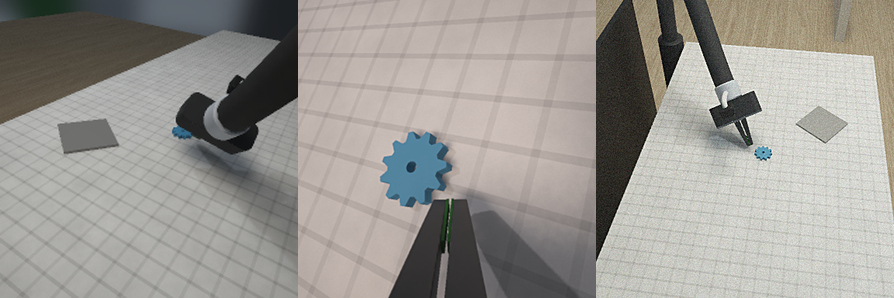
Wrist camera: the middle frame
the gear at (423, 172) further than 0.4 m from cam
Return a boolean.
false
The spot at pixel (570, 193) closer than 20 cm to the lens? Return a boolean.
true
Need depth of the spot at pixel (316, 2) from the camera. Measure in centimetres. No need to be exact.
29 cm
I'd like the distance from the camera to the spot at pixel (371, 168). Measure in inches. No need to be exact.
7 in
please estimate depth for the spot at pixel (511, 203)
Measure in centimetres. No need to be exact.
12 cm
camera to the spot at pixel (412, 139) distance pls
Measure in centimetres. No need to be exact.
15 cm
